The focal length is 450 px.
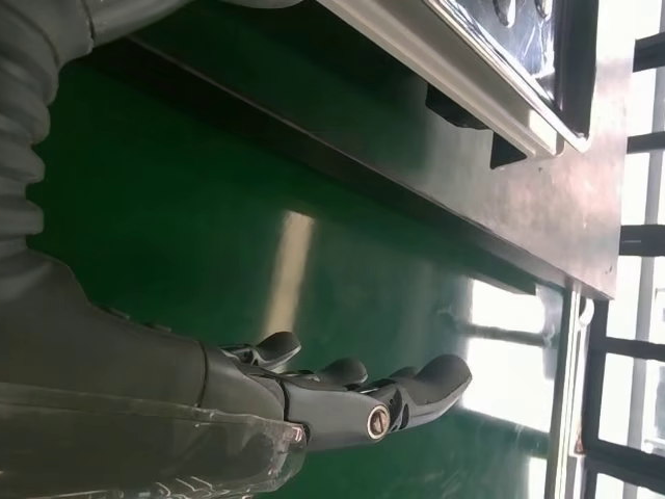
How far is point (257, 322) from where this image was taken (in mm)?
267

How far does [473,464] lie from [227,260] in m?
0.35

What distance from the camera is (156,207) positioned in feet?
0.74

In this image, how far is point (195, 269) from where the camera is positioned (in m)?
0.24

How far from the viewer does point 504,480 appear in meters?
0.50

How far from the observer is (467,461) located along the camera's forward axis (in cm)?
43.9

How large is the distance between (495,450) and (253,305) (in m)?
0.37

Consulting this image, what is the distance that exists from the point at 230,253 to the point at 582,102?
22.3 cm

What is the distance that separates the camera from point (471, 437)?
44.5 cm

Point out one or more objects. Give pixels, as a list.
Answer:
- silver rail (451,72)
- smooth green belt (221,238)

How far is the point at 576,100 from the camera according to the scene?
25.8 cm

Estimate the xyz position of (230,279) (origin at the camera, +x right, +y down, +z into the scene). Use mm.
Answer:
(-57, 17, 254)

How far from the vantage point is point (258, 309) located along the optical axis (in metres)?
0.27

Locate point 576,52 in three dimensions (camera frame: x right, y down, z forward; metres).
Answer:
(0.145, -0.117, 0.260)
